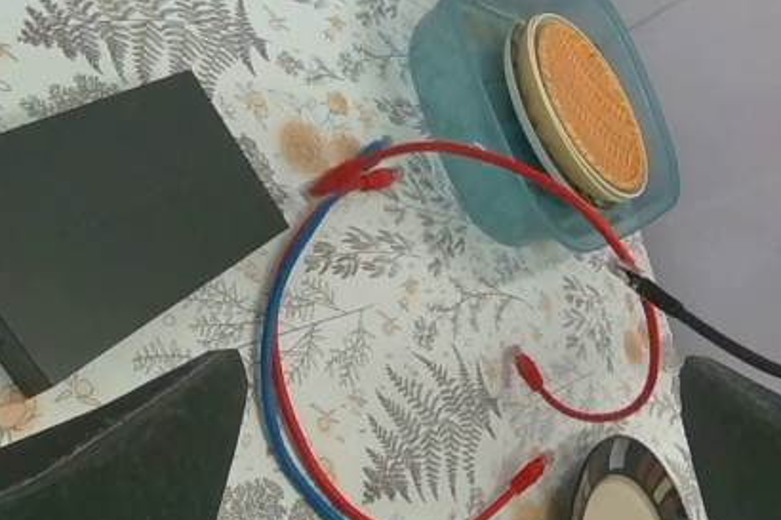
How much more forward travel do the fingers need to be level with the matte-black rectangular box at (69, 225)?
Approximately 0.14 m.
I need to line up with the matte-black rectangular box. How far sideways?
Best guess: 0.17 m to the left.
